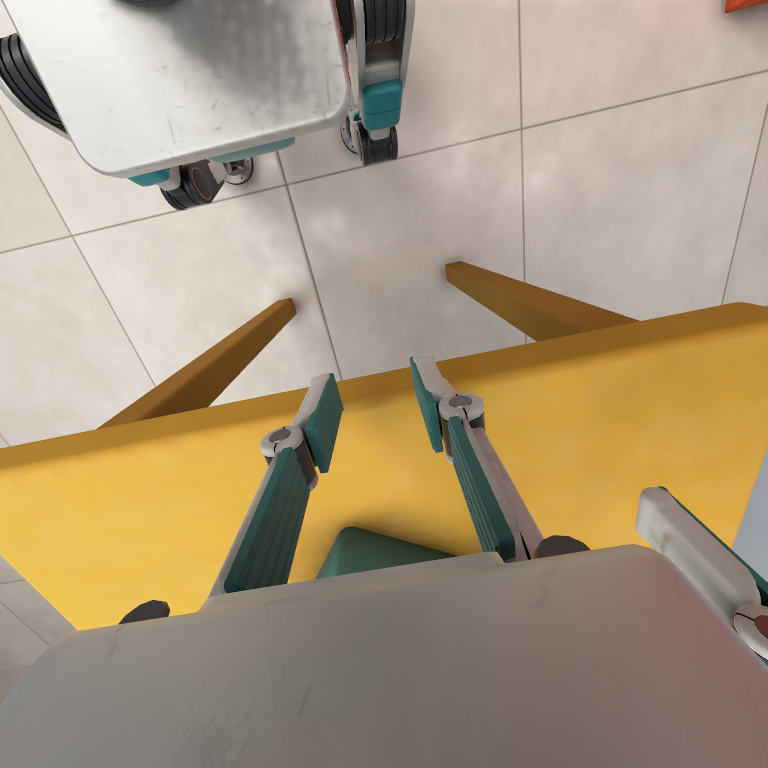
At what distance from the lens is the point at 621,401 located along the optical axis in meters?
0.217

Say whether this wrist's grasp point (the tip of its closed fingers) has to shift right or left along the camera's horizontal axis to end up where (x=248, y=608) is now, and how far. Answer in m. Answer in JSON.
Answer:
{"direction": "left", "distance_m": 0.016}

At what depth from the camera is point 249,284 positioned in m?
0.945

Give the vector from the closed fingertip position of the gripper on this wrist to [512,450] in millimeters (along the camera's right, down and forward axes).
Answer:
(95, 39, 59)

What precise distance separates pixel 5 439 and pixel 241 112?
1.489 meters

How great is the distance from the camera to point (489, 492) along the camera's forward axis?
3.30 inches

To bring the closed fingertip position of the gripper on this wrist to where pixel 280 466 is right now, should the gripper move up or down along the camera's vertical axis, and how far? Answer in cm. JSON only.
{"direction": "down", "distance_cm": 2.1}

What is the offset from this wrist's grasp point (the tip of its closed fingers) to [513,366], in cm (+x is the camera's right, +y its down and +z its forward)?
(8.9, -1.9, 4.3)

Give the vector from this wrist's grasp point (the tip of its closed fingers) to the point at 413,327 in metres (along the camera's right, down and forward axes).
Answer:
(0.095, -0.182, 0.839)

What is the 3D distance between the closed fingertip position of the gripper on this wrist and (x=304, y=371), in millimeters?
927

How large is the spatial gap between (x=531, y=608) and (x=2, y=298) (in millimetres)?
1458

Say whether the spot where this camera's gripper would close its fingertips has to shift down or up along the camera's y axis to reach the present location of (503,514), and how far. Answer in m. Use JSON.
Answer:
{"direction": "down", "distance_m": 0.023}

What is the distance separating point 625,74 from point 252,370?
1236mm

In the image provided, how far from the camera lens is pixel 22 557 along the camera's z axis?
0.862ft

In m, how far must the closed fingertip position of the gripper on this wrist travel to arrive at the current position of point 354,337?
0.865

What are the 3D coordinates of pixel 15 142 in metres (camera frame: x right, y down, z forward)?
(-0.889, -0.583, 0.792)

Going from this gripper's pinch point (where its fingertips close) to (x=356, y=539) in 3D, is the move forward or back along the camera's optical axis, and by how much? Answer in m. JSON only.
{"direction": "forward", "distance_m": 0.072}

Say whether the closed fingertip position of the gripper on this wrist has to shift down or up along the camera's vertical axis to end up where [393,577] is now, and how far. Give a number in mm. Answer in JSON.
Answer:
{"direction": "down", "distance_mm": 25}

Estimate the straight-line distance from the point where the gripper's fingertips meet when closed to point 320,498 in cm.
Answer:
11.5

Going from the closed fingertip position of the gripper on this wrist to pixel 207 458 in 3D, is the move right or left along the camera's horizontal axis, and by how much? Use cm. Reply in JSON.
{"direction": "left", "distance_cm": 11.8}
